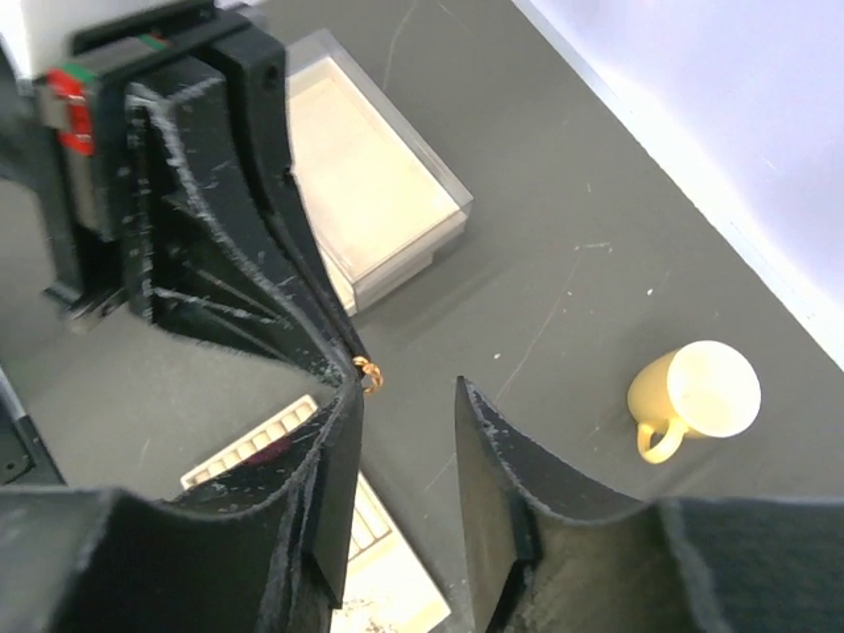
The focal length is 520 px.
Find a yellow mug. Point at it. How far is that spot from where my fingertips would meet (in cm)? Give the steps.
Where the fingertips would meet: pixel (408, 391), depth: about 14.9 cm
Yellow mug: pixel (695, 392), depth: about 43.7 cm
Forward = object depth - fingertip depth = 43.7 - 14.9 = 28.8 cm
Right of the fingertips: about 23.7 cm
Down from the fingertips: about 4.1 cm
Total distance = sqrt(forward^2 + right^2 + down^2) = sqrt(28.8^2 + 23.7^2 + 4.1^2) = 37.5 cm
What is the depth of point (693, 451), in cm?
51.8
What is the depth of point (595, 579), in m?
0.041
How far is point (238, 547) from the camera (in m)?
0.046
